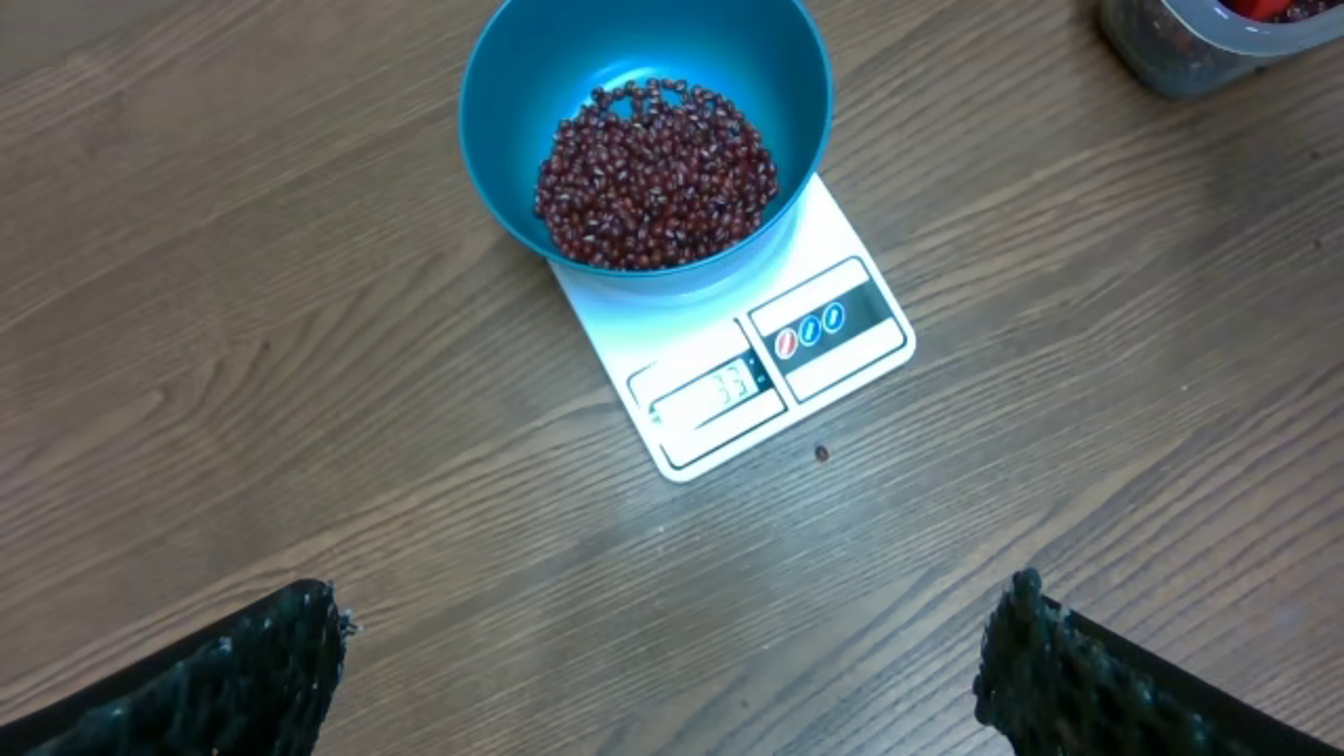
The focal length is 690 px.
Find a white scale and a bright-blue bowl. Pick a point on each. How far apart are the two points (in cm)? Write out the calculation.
White scale: pixel (736, 347), depth ≈ 36.1 cm
Bright-blue bowl: pixel (561, 49), depth ≈ 35.4 cm
Offset across the image ≈ 18.0 cm
Depth offset = 36.1 - 35.4 = 0.7 cm
Straight-line distance = √(offset across the image² + depth offset²) = √(18.0² + 0.7²) = 18.0 cm
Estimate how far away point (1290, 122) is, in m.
0.385
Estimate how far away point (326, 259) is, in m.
0.413
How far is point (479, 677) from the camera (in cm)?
35.6
